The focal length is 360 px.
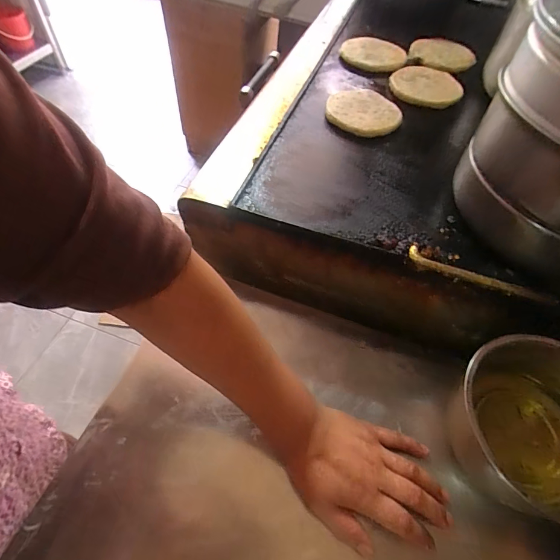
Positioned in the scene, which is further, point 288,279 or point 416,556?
point 288,279

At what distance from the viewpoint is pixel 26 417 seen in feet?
1.847

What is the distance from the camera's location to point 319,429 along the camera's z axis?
1.118 ft

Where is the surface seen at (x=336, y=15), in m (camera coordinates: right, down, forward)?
(0.119, -0.559, 0.757)

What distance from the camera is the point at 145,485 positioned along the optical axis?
1.139 ft

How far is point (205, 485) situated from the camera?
35.1 cm

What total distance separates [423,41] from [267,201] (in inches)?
21.42

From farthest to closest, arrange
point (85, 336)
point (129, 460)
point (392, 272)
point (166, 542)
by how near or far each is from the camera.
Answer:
1. point (85, 336)
2. point (392, 272)
3. point (129, 460)
4. point (166, 542)

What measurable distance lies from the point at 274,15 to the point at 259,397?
136.2 centimetres

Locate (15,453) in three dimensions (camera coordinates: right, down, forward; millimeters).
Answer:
(-353, 232, 478)

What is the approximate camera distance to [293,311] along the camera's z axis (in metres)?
0.505

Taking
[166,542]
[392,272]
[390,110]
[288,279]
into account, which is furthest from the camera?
[390,110]

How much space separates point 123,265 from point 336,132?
1.349 ft

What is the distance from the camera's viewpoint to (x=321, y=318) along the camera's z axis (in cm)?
50.0

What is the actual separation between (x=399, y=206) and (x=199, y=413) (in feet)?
1.119

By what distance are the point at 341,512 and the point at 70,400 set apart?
111.4 centimetres

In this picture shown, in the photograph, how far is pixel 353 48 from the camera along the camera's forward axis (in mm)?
669

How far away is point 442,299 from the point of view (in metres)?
0.421

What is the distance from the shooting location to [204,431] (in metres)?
0.380

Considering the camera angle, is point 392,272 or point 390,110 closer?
point 392,272

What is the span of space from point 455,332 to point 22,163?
458 millimetres

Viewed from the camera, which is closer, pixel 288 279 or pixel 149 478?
pixel 149 478

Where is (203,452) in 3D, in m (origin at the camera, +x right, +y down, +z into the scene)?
(-0.079, 0.178, 0.368)
